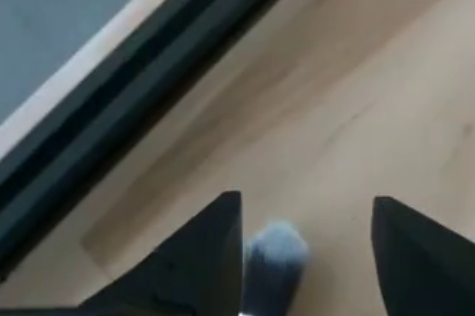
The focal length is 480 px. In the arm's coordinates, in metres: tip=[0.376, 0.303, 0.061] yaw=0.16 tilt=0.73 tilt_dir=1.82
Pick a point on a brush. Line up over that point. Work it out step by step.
Brush: at (277, 250)
Spot straight below the gripper: (314, 242)
Error right in the image ≈ -0.011 m
Error up in the image ≈ -0.002 m
Image right, in the arm's axes = (cos(yaw), sin(yaw)) = (cos(0.16), sin(0.16)) = (0.987, 0.159)
Image up, in the arm's axes = (-sin(yaw), cos(yaw)) = (-0.159, 0.987)
Move = error right · image right + error up · image up = -0.011 · (0.987, 0.159) + (-0.002) · (-0.159, 0.987) = (-0.011, -0.004) m
New position = tip + move = (0.376, 0.303) + (-0.011, -0.004) = (0.365, 0.299) m
Length of the move = √((-0.011)² + (-0.004)²) = 0.012 m
Lined up before moving (within 0.02 m)? 0.012 < 0.02, so yes
